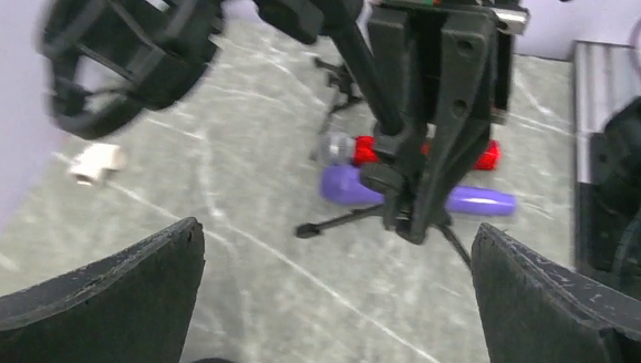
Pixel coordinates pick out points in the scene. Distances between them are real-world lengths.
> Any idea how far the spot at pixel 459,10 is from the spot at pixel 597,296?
about 171 millimetres
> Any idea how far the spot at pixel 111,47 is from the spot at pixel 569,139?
about 615 millimetres
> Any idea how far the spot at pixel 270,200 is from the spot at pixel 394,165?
about 410 millimetres
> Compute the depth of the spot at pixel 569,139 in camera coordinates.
about 624 millimetres
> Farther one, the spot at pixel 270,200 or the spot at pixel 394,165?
the spot at pixel 270,200
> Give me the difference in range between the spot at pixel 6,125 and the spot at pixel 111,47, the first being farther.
about 483 millimetres
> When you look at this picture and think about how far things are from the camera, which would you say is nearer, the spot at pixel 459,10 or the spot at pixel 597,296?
the spot at pixel 597,296
